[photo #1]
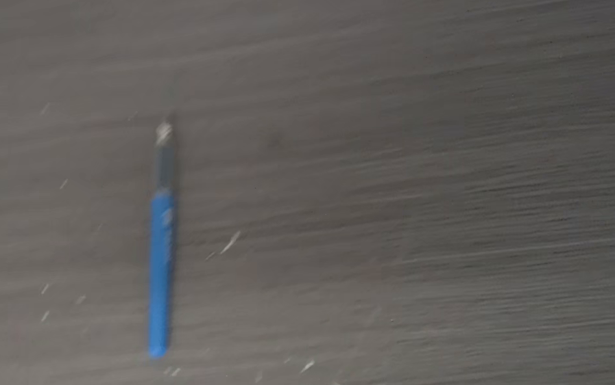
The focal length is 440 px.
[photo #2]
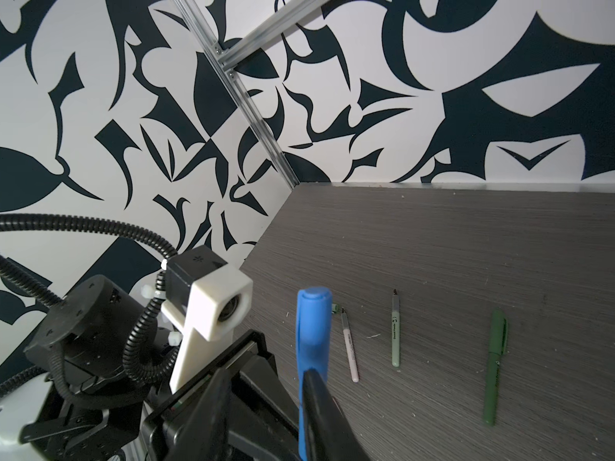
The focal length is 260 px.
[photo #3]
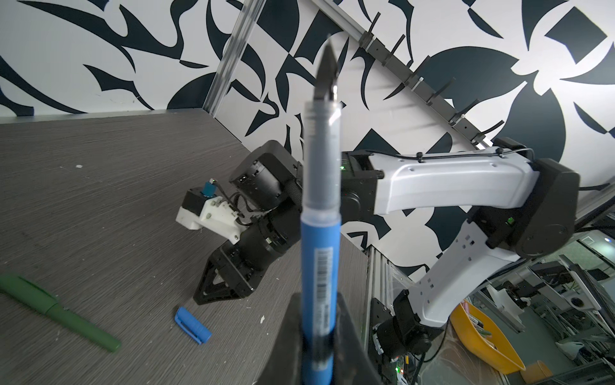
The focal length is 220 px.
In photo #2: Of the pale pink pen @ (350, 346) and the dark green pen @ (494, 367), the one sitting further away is the pale pink pen.
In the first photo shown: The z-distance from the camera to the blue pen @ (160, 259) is 223 millimeters.
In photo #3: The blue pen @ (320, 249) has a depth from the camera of 62 millimeters.
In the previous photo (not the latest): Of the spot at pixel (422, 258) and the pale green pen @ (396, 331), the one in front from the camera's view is the pale green pen @ (396, 331).
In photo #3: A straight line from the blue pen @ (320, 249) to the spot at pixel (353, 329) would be 34 millimeters long.
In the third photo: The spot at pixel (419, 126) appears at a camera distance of 610 millimeters.
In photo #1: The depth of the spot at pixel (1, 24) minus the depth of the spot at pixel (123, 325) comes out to 35 millimeters.
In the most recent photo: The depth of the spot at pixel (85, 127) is 410 millimeters.
